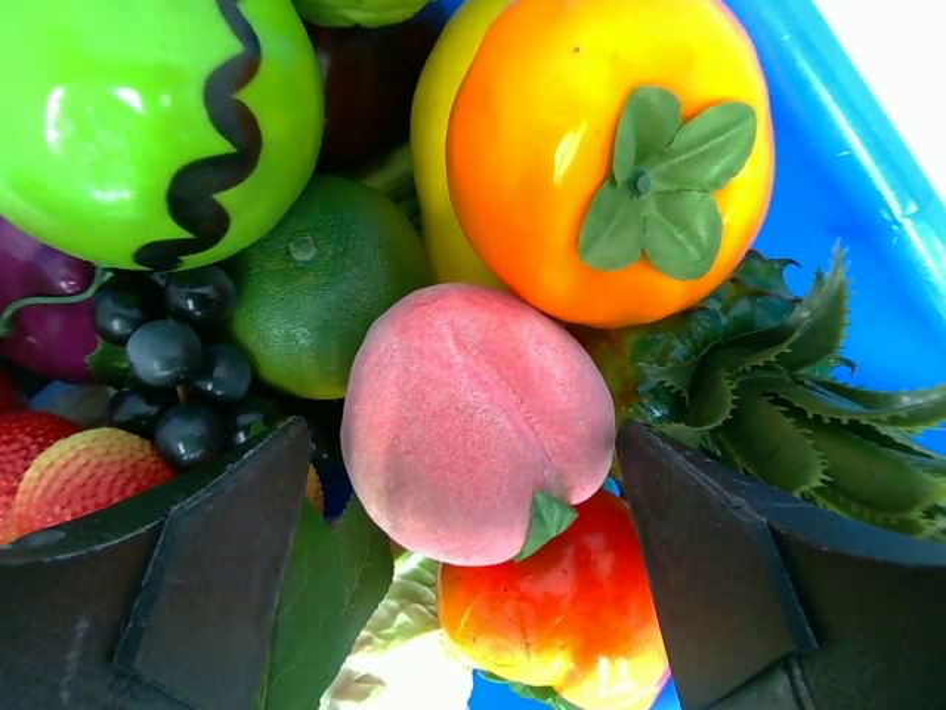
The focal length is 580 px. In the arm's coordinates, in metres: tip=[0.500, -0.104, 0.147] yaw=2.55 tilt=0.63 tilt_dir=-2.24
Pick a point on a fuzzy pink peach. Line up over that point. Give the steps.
Fuzzy pink peach: at (478, 422)
Where the gripper would land: (467, 435)
Offset right in the image ~ 0.002 m
Offset up in the image ~ 0.008 m
Image right, in the arm's axes = (cos(yaw), sin(yaw)) = (cos(2.55), sin(2.55)) = (-0.830, 0.558)
Image up, in the arm's axes = (-sin(yaw), cos(yaw)) = (-0.558, -0.830)
Move = offset right * image right + offset up * image up = 0.002 * (-0.830, 0.558) + 0.008 * (-0.558, -0.830) = (-0.006, -0.006) m
Goal = tip + move = (0.500, -0.104) + (-0.006, -0.006) = (0.494, -0.110) m
Distance to move = sqrt((-0.006)**2 + (-0.006)**2) = 0.008 m
Lined up to begin with (within 0.02 m)? 0.008 < 0.02, so yes
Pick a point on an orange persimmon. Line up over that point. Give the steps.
Orange persimmon: at (606, 148)
Where the gripper would land: (467, 435)
Offset right in the image ~ 0.028 m
Offset up in the image ~ 0.069 m
Image right, in the arm's axes = (cos(yaw), sin(yaw)) = (cos(2.55), sin(2.55)) = (-0.830, 0.558)
Image up, in the arm's axes = (-sin(yaw), cos(yaw)) = (-0.558, -0.830)
Move = offset right * image right + offset up * image up = 0.028 * (-0.830, 0.558) + 0.069 * (-0.558, -0.830) = (-0.062, -0.042) m
Goal = tip + move = (0.500, -0.104) + (-0.062, -0.042) = (0.438, -0.146) m
Distance to move = sqrt((-0.062)**2 + (-0.042)**2) = 0.075 m
Lined up to begin with (within 0.02 m)? 0.075 >= 0.02, so no
